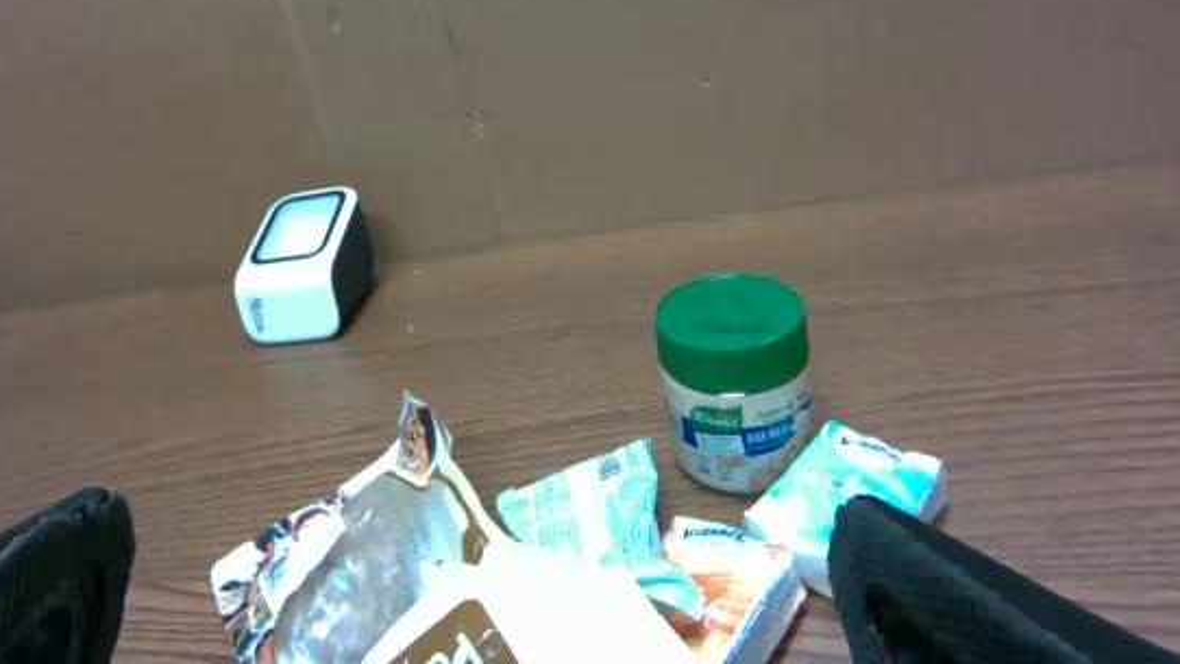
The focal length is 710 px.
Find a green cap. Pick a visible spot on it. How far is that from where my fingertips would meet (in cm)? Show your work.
Where the fingertips would meet: pixel (492, 528), depth ≈ 9.5 cm
Green cap: pixel (730, 318), depth ≈ 31.5 cm
Ahead = object depth - fingertip depth = 31.5 - 9.5 = 22.0 cm
Right of the fingertips ≈ 10.6 cm
Down from the fingertips ≈ -1.2 cm
Distance = sqrt(ahead^2 + right^2 + down^2) = sqrt(22.0^2 + 10.6^2 + (-1.2)^2) = 24.4 cm
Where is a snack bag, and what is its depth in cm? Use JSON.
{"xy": [741, 567], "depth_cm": 26.5}
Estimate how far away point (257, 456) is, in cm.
45.1
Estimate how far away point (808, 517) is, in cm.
27.8
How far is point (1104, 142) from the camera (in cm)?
52.0
